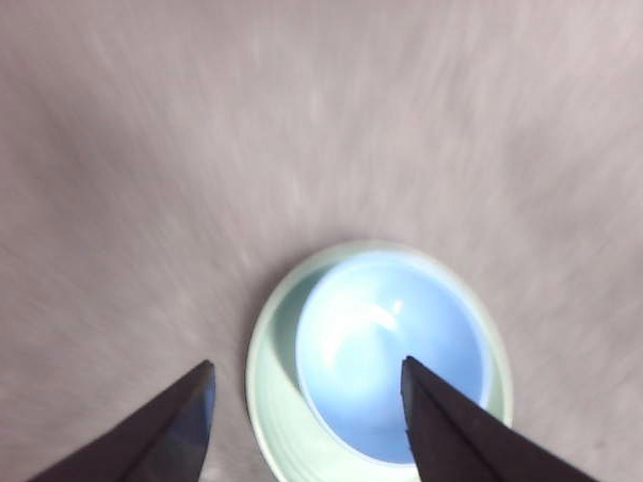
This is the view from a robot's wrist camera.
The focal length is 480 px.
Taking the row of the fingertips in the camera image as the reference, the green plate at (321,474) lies below it.
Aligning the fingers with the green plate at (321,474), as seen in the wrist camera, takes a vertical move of 7 in down.
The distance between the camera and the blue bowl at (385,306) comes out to 15 in.
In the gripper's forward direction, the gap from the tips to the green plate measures 6 in.
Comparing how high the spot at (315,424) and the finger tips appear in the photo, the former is lower.
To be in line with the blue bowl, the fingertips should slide 2 in right.
